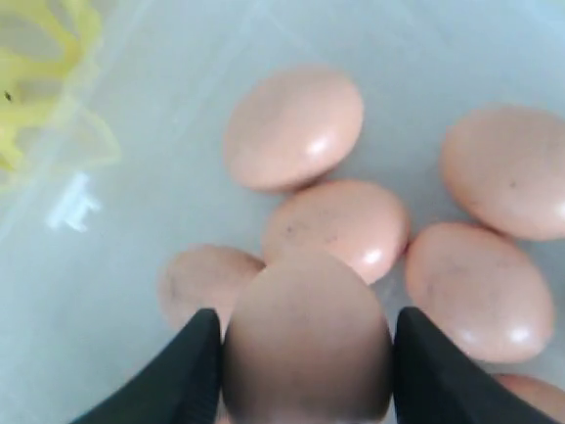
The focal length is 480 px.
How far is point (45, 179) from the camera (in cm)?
25.3
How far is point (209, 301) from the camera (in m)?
0.184
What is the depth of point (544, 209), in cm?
16.5
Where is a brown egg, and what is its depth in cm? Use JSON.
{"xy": [522, 170], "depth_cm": 16.4}
